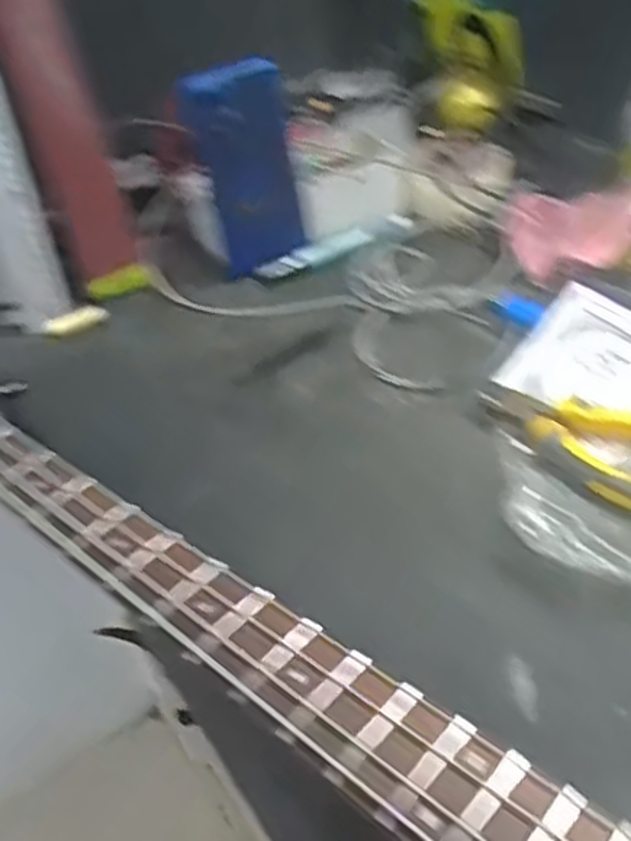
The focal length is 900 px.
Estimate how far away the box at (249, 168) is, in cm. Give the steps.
Edges: (220, 66), (275, 259)
Real size: about 16.3 cm
Size in pixels = sqrt((275 - 220)^2 + (259 - 66)^2) = 201 px
Distance = focal length * real size / size in pixels = 900 * 16.3 / 201 = 73.0 cm
